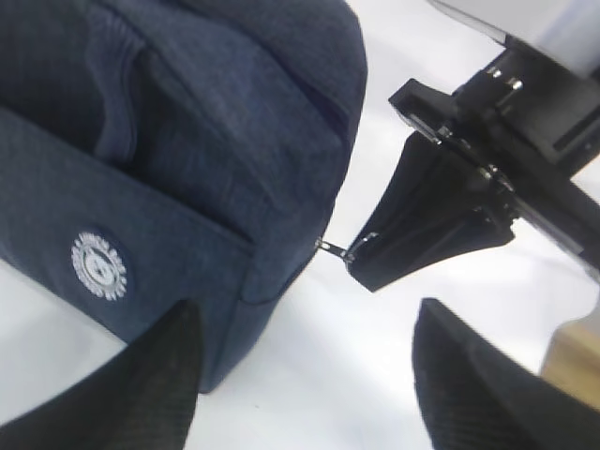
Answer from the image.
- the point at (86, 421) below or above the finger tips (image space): below
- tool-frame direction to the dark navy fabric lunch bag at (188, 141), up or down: up
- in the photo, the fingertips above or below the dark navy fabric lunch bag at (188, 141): below
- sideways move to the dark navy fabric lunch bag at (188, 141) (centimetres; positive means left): 5
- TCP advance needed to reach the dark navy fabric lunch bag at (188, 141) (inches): 3
